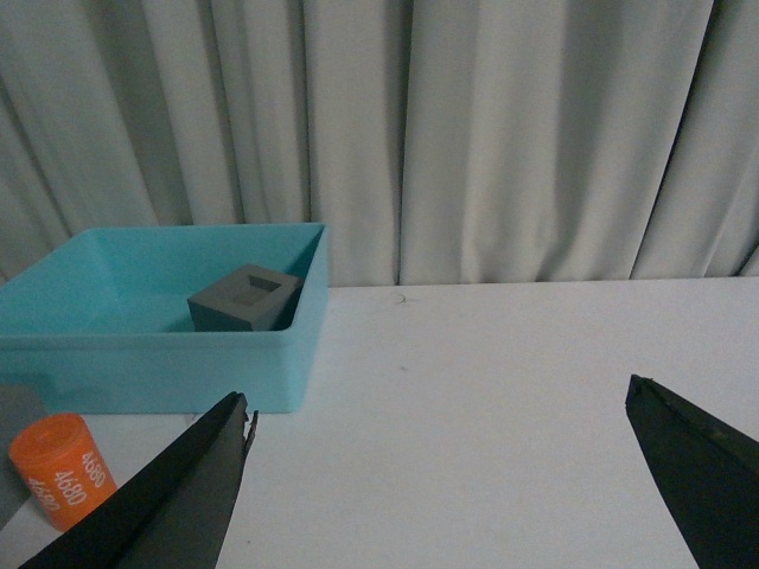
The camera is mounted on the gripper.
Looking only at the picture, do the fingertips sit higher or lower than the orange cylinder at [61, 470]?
In the picture, the fingertips appear higher than the orange cylinder at [61, 470].
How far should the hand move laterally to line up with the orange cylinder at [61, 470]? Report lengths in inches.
To line the gripper up with the orange cylinder at [61, 470], it needs to move 8.9 inches to the left.
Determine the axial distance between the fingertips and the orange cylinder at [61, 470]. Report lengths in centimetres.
The remaining forward travel before the fingers are even with the orange cylinder at [61, 470] is 13.9 centimetres.
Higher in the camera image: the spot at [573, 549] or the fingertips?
The fingertips are higher in the camera image.
